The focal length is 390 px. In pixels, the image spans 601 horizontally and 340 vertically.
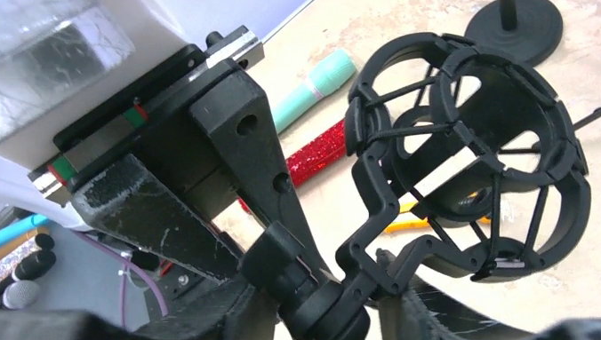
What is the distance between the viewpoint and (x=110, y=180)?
109 mm

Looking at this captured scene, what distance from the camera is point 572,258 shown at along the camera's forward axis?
0.334m

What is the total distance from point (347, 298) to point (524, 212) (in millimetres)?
348

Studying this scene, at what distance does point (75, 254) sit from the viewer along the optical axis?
0.727 meters

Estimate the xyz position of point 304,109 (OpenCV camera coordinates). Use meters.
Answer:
(0.007, -0.087, 0.570)

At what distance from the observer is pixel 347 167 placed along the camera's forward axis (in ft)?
1.665

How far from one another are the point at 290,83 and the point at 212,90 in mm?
525

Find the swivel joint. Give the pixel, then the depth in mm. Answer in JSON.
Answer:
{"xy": [336, 313], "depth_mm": 96}

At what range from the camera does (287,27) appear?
0.694 metres

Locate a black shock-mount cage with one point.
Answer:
[474, 167]

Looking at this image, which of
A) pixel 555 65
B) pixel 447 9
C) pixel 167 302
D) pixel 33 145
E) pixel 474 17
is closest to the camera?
pixel 33 145

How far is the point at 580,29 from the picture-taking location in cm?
41.8

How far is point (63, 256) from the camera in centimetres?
74.2

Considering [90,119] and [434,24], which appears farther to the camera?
[434,24]

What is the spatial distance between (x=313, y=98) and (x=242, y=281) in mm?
469

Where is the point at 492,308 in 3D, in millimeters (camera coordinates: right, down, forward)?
(186, 135, 353)

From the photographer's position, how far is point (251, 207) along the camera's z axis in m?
0.152

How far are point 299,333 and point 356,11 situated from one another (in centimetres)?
60.5

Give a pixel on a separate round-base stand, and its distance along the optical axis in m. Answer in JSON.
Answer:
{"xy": [514, 25], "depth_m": 0.437}

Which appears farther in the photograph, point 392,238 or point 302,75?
point 302,75
